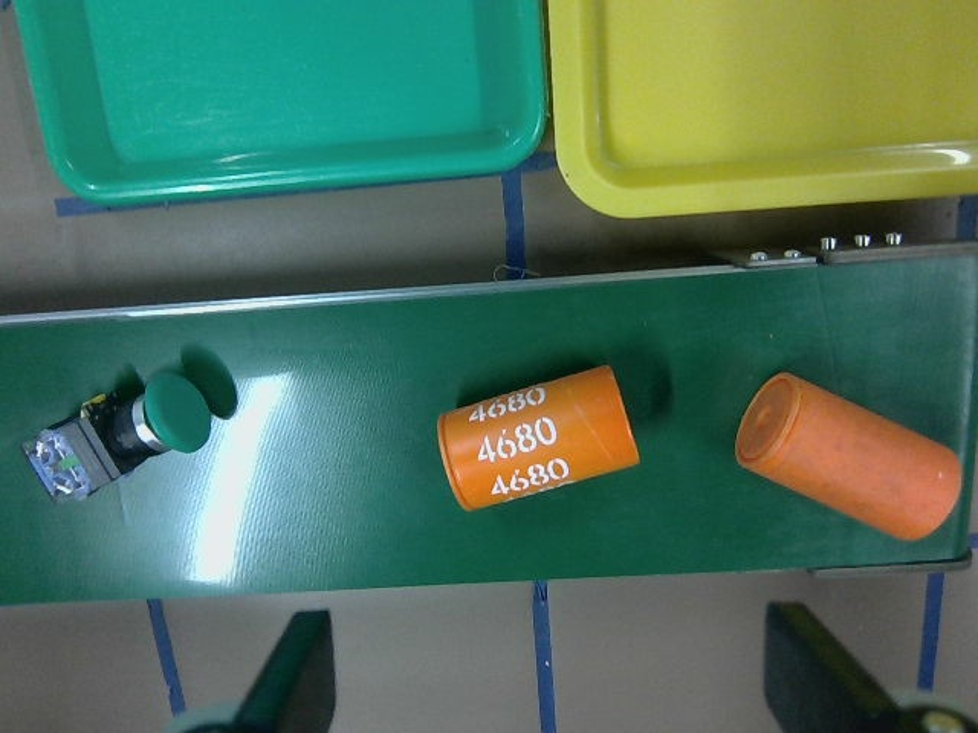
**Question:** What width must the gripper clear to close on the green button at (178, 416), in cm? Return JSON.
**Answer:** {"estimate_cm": 3.7}

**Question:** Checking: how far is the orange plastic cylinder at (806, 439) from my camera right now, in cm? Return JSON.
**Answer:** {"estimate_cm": 29.8}

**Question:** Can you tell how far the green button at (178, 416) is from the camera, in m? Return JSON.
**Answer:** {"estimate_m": 0.326}

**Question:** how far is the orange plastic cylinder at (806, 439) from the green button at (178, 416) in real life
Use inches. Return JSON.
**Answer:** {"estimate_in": 10.9}

